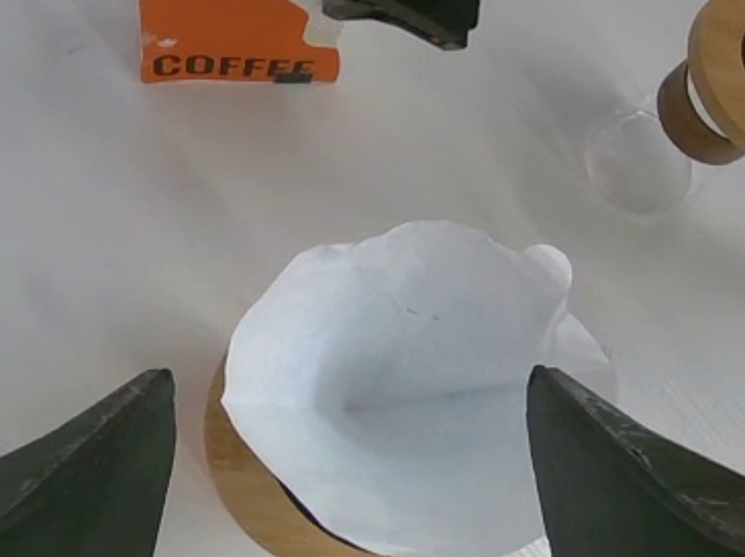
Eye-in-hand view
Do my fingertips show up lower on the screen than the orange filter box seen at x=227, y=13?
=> Yes
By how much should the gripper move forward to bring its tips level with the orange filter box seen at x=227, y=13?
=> ~31.3 centimeters
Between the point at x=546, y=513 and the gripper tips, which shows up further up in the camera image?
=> The gripper tips
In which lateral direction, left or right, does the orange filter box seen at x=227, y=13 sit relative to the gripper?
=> Left
